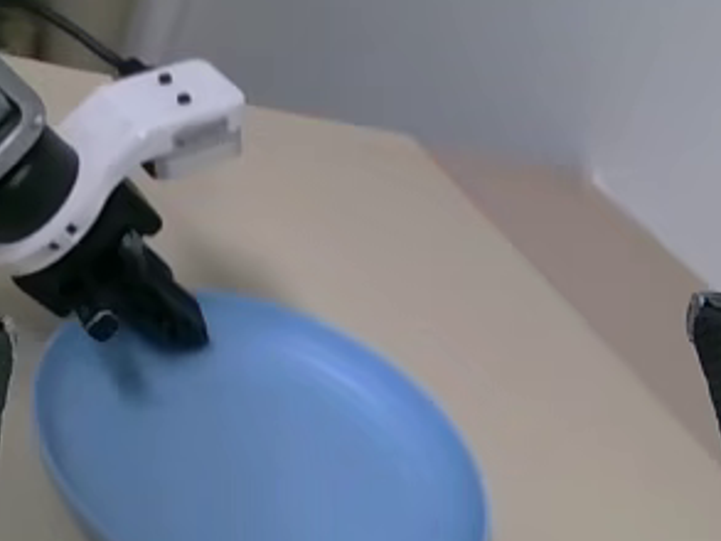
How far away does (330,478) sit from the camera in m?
0.409

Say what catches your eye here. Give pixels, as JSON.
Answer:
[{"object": "blue plate", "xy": [264, 490]}]

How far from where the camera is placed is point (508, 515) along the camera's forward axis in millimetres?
446

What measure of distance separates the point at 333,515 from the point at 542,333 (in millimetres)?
262

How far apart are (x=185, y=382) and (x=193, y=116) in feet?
0.381

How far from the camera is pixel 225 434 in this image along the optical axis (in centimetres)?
40.1

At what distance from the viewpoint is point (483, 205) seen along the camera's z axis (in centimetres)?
76.1

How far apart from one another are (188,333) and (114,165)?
0.091 meters

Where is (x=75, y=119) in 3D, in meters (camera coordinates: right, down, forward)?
(-0.113, -0.060, 0.376)

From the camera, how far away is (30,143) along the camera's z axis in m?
0.340

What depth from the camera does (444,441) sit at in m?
0.440

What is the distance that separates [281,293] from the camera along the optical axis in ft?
1.727

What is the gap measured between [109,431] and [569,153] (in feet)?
2.100

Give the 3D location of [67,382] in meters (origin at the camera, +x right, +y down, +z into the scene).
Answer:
(-0.117, 0.045, 0.378)

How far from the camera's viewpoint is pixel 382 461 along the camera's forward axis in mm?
432
